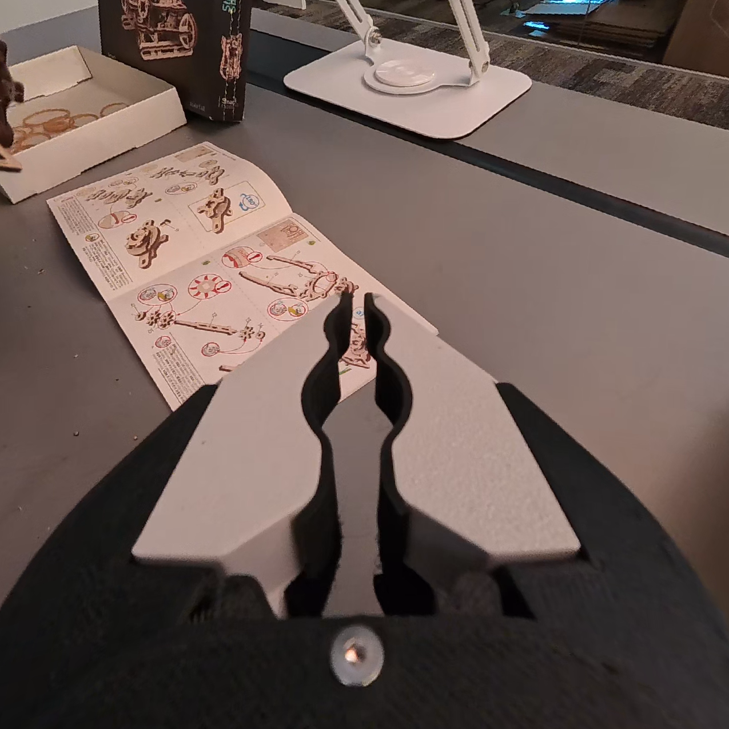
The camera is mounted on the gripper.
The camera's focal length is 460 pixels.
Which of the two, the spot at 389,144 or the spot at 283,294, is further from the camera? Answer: For the spot at 389,144 versus the spot at 283,294, the deeper object is the spot at 389,144.
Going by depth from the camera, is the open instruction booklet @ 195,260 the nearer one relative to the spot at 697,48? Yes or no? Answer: yes
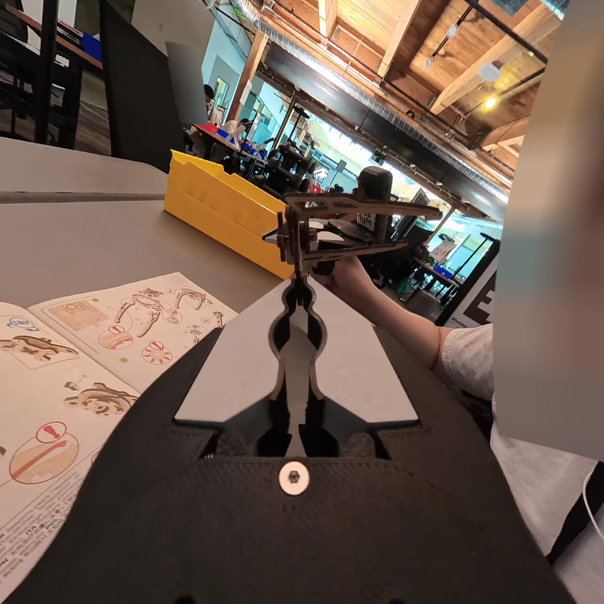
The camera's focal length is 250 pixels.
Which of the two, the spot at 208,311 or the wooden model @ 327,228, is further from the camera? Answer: For the spot at 208,311 versus the wooden model @ 327,228, the deeper object is the wooden model @ 327,228.
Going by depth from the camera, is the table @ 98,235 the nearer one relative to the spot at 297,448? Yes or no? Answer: no
